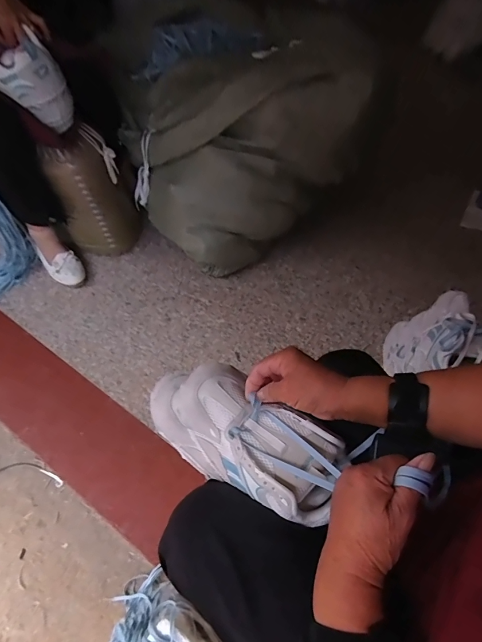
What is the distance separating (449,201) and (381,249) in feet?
0.93

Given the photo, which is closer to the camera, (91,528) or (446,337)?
(446,337)

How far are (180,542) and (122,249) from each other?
1.06 metres

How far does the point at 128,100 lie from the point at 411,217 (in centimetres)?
86.9

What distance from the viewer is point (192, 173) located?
1045 millimetres

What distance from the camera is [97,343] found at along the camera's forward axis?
3.624ft

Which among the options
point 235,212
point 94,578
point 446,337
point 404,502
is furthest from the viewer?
point 235,212

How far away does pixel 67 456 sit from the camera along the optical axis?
2.941 ft

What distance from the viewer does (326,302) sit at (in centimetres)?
109.1

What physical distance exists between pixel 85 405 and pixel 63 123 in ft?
2.17

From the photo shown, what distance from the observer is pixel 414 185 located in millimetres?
1279

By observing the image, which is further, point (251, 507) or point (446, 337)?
point (446, 337)

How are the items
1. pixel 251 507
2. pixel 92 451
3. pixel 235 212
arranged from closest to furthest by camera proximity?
pixel 251 507 → pixel 92 451 → pixel 235 212

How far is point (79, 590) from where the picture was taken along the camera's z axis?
74.7 centimetres

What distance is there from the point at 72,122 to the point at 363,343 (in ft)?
2.90

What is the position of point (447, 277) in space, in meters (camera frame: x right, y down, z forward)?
(0.600, -0.110, 1.080)

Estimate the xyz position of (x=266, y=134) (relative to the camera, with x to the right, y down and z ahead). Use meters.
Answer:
(0.069, -0.398, 0.977)

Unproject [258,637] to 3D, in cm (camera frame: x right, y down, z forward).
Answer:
(1.5, 30.7, 30.7)

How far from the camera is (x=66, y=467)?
34.66 inches

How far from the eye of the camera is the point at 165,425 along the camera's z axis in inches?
18.09

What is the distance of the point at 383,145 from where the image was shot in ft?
4.36

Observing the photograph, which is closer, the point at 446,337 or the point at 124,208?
the point at 446,337

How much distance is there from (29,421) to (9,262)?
52.6 centimetres
